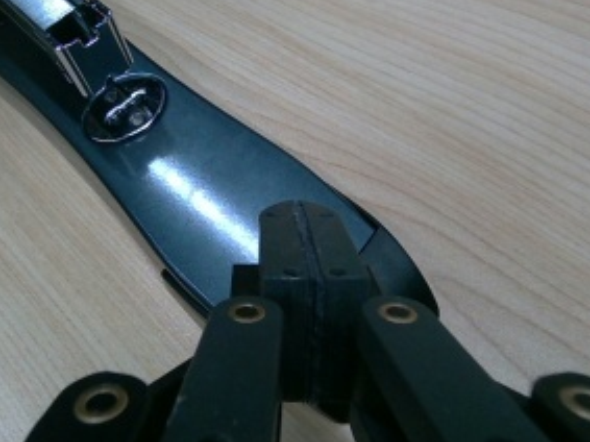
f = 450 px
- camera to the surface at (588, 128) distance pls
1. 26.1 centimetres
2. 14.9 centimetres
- 2
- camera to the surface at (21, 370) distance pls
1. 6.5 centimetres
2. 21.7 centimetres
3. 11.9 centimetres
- 3
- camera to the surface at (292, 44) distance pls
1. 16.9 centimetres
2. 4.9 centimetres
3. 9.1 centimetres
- 1
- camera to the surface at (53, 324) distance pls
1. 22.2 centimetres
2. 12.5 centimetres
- 2
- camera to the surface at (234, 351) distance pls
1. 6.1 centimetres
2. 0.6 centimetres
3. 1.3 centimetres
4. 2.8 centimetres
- 1
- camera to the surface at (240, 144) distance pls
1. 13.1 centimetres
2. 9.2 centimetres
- 1
